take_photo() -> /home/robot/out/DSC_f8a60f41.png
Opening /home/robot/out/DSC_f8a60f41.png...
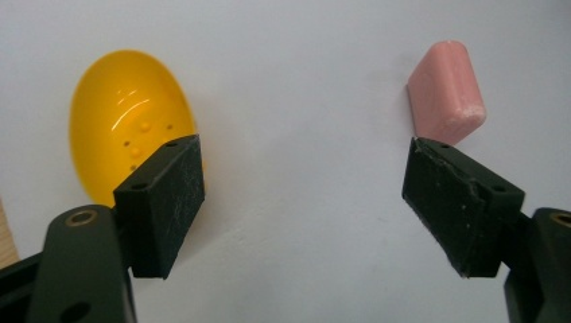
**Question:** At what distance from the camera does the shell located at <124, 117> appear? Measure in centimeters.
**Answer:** 21.0 centimeters

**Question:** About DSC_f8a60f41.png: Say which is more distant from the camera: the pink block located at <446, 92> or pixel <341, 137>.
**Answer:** pixel <341, 137>

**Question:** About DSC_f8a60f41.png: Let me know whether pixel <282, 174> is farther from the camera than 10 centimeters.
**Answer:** yes

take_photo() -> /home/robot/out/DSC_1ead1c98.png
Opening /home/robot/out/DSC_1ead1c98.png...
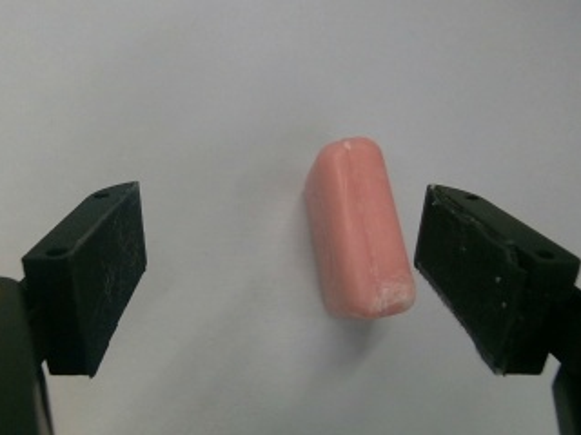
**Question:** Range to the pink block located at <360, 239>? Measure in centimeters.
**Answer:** 16.5 centimeters

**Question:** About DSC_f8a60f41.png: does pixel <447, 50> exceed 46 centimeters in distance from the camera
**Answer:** no

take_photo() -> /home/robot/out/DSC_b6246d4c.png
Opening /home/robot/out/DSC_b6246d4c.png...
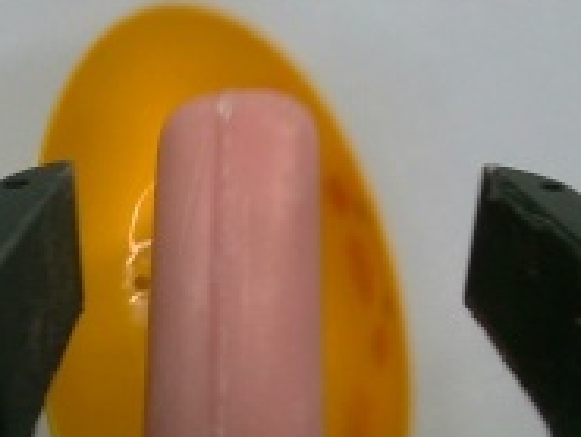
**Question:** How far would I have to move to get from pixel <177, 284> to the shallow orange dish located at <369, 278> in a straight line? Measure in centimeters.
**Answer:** 4.9 centimeters

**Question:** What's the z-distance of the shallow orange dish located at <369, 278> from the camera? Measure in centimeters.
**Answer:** 14.3 centimeters

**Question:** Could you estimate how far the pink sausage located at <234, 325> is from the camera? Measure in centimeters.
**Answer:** 10.5 centimeters

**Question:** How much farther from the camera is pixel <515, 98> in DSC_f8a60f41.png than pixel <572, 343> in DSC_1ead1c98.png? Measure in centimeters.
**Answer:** 20.6 centimeters

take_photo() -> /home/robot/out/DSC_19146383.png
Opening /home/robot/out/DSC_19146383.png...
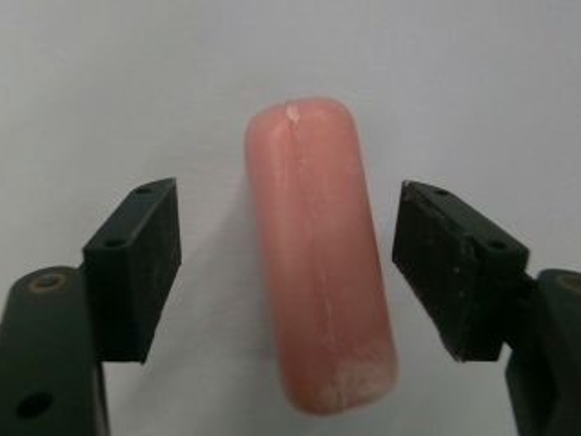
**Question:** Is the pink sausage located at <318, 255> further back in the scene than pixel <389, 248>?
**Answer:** no

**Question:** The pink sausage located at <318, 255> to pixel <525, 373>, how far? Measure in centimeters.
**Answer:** 4.7 centimeters

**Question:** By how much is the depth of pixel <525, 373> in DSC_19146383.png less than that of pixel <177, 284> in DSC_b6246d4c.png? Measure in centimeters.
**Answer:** 3.5 centimeters

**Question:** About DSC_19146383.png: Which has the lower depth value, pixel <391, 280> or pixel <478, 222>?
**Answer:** pixel <478, 222>

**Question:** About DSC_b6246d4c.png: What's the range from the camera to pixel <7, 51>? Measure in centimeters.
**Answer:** 19.9 centimeters

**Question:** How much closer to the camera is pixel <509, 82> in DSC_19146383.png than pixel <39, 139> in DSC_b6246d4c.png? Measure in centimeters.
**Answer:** 2.8 centimeters

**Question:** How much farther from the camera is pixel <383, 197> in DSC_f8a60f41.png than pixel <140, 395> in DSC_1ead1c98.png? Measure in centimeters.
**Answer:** 4.3 centimeters

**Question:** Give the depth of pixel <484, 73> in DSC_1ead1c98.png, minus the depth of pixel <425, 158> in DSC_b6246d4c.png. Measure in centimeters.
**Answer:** 4.7 centimeters

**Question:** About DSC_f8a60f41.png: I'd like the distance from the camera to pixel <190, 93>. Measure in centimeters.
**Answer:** 25.7 centimeters

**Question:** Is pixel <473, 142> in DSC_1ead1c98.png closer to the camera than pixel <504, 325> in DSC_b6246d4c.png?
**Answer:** no

